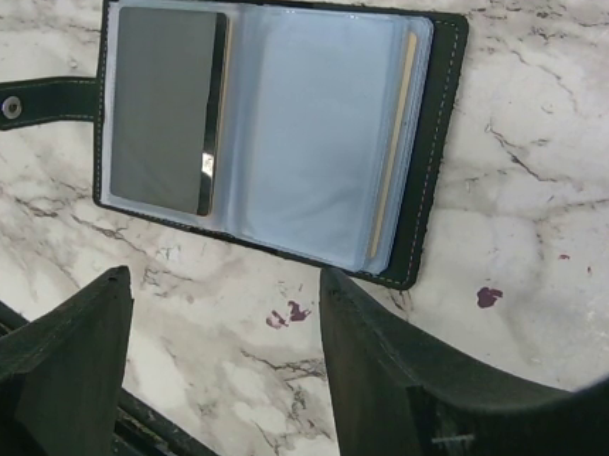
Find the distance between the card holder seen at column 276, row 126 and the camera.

I'd say 8.7 inches.

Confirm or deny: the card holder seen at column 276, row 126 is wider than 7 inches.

no

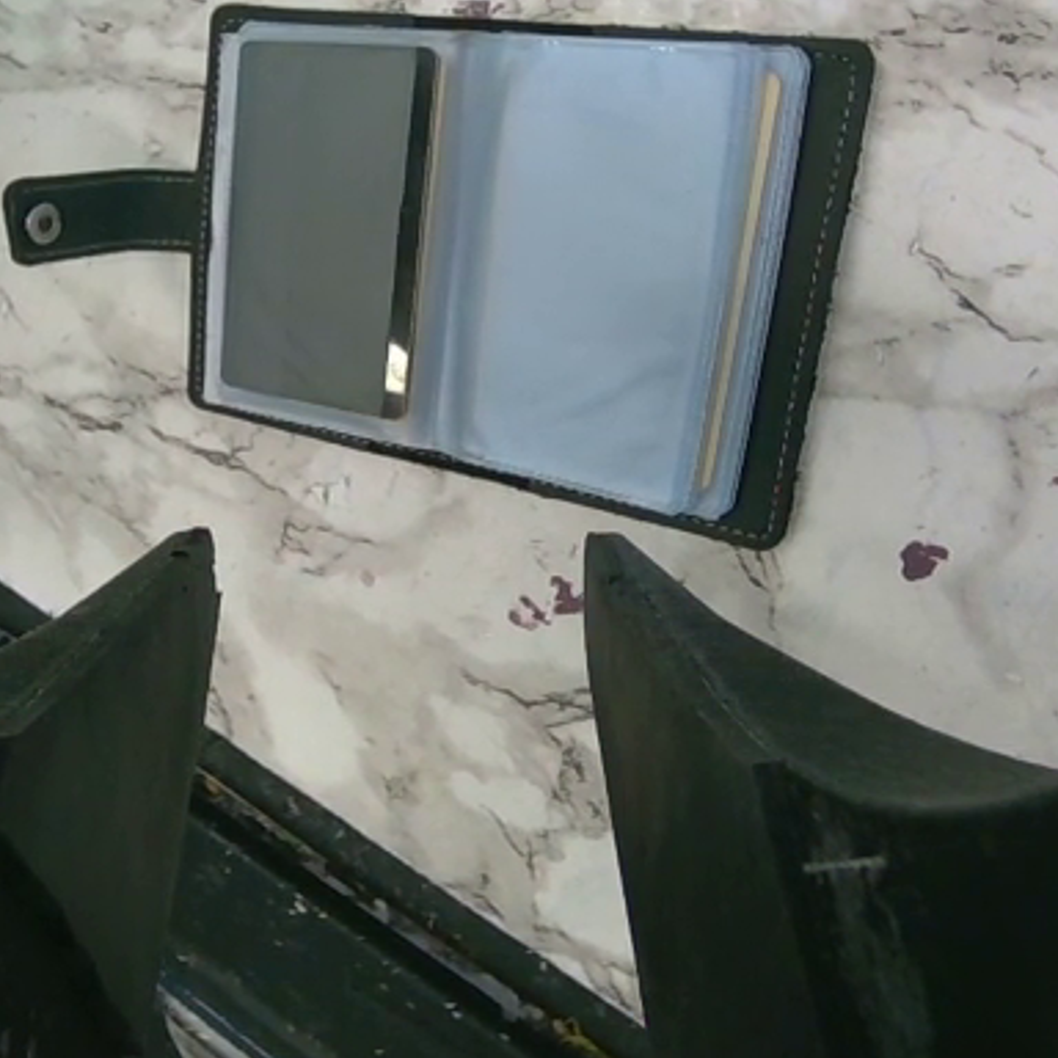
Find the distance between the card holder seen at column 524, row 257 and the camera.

I'd say 9.3 inches.

